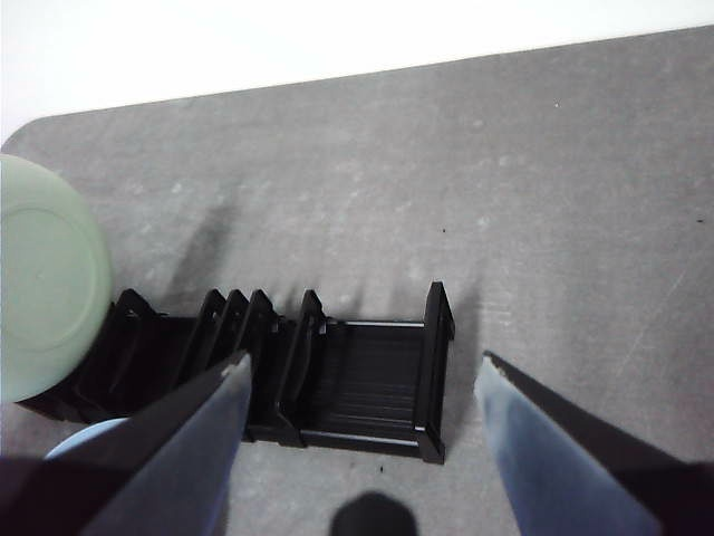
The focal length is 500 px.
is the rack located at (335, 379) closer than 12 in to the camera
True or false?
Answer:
False
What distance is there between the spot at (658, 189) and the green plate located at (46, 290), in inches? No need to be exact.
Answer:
~21 in
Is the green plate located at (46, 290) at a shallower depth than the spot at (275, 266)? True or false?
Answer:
True
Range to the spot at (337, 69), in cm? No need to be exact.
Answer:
That's 71 cm.
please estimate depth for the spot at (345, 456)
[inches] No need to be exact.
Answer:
The spot at (345, 456) sits about 16 in away.
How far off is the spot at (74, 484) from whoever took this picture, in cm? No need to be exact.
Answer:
The depth is 6 cm.
